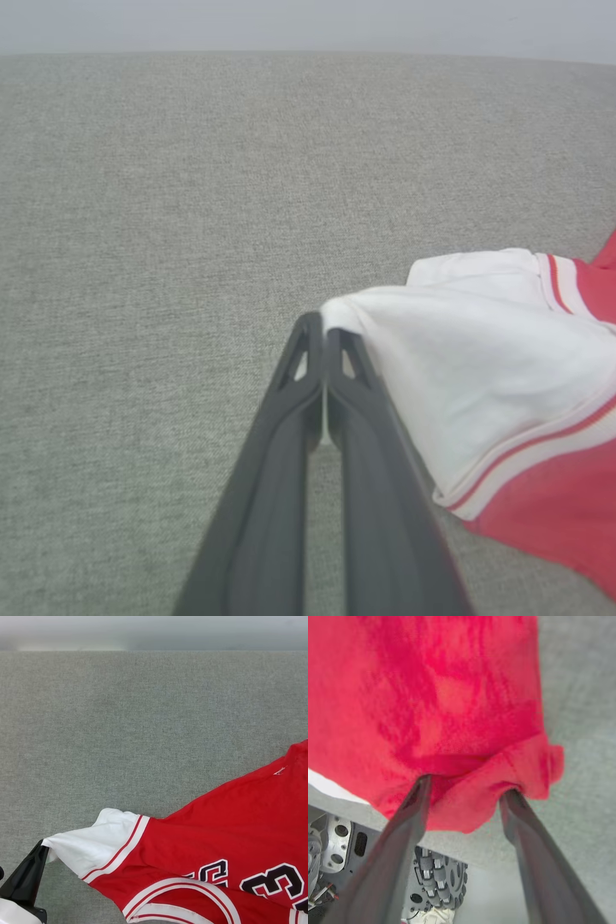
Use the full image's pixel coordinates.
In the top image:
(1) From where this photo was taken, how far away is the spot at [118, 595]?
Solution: 13.1 cm
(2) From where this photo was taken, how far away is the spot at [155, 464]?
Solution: 15.0 cm
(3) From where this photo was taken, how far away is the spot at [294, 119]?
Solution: 27.6 cm
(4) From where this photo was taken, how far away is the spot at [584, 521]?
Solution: 14.3 cm
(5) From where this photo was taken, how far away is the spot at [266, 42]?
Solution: 53.2 cm
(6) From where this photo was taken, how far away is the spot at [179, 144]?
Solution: 25.2 cm
